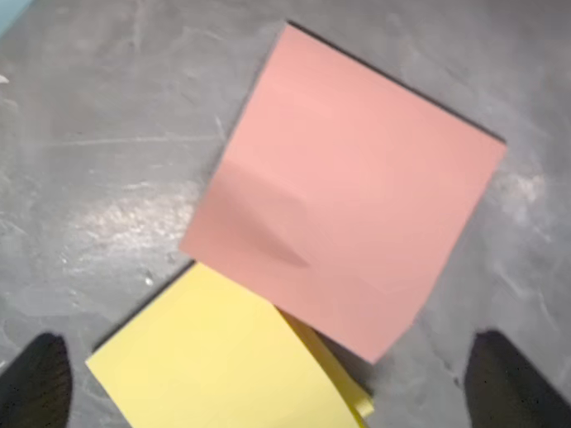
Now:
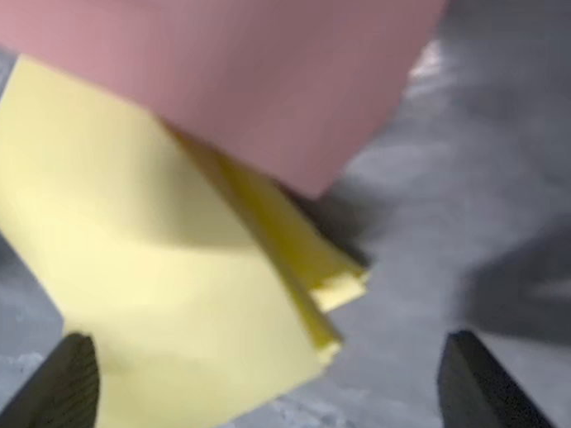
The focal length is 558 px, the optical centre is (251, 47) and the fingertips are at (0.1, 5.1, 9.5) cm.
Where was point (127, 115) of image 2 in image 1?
[270, 311]
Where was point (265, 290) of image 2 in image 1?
[336, 408]
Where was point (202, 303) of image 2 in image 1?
[286, 425]
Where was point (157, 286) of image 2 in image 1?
[250, 419]
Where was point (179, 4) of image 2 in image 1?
[320, 266]
